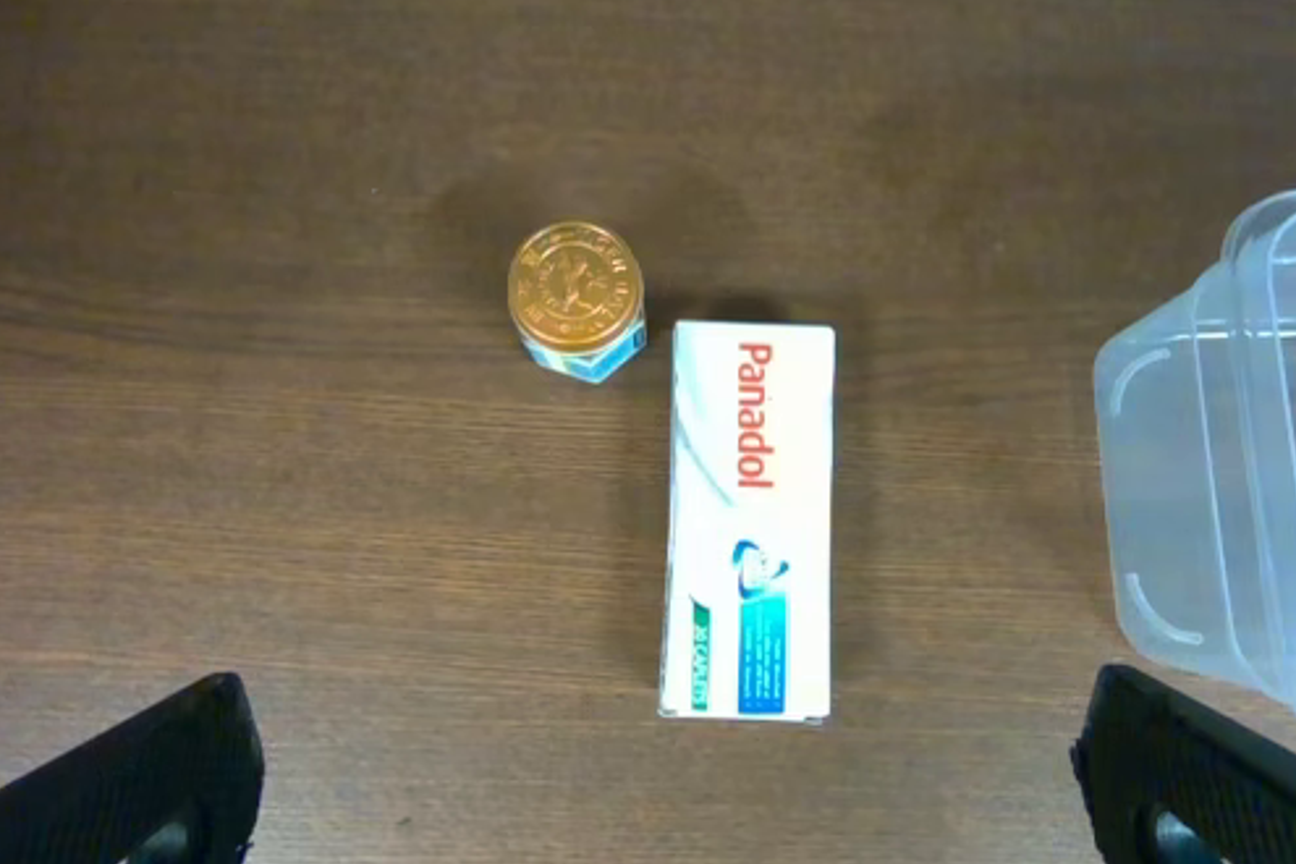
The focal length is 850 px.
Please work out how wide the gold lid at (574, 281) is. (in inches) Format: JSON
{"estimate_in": 1.5}
